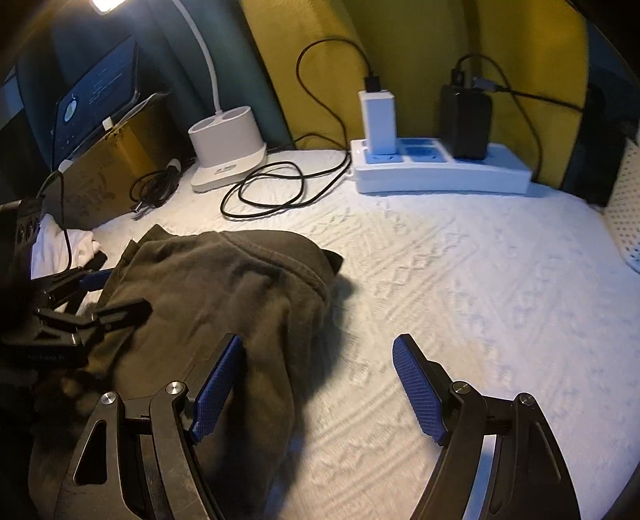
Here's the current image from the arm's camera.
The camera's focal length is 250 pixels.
How far from the camera would you say point (118, 357) is in centimetres? Just the number.
Answer:
12.8
Say the depth of the white power strip at (440, 168). Report lengths in centimetres. Just the number.
Answer:
18.0
How far from the camera would you say point (389, 411) is in centimetres? Just the number.
Answer:
10.3
Along the viewing direction, how far away is point (484, 450) in centimetres? Just the number.
Answer:
7.6
